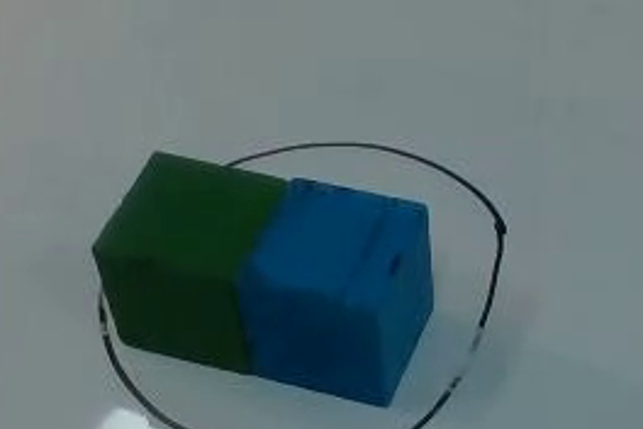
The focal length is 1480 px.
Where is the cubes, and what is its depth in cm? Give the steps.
Location: (261, 288)
Opposite edges: (312, 388), (360, 194)
Size in pixels = sqrt((360 - 312)**2 + (388 - 194)**2) = 200 px
Real size ~ 6.5 cm
Distance from the camera = focal length * real size / size in pixels = 1480 * 6.5 / 200 = 48.1 cm
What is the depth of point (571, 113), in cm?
58.7
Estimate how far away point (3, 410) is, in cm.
49.8
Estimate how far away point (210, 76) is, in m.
0.611
